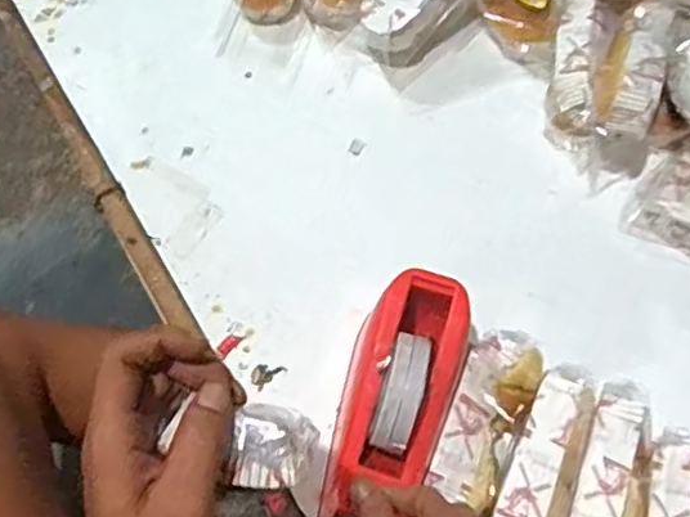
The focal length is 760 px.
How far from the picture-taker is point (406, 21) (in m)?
0.699

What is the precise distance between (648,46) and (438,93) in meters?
0.186

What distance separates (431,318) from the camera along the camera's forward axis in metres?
0.562

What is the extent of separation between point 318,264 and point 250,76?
0.678ft

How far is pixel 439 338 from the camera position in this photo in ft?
1.832

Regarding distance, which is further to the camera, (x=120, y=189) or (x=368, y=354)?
(x=120, y=189)

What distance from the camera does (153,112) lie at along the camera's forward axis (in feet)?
2.368

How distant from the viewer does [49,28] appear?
0.755 metres

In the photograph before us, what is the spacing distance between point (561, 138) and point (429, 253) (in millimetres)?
169

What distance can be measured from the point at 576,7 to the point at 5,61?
77.0 cm

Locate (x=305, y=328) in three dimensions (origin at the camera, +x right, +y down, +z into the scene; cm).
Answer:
(-3.6, 5.8, 65.2)

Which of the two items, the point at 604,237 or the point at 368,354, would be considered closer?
the point at 368,354

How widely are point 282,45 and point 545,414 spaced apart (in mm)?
420

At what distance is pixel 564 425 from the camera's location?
560 mm

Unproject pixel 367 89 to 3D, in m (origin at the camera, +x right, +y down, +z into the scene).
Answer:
(0.020, -0.167, 0.738)

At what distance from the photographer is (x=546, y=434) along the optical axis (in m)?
0.562

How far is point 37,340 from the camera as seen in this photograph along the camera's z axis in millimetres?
568

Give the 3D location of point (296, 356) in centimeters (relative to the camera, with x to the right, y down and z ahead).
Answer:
(-4.3, 8.0, 64.3)

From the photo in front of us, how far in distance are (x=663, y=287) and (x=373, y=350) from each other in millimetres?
273

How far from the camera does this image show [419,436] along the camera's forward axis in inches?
21.71
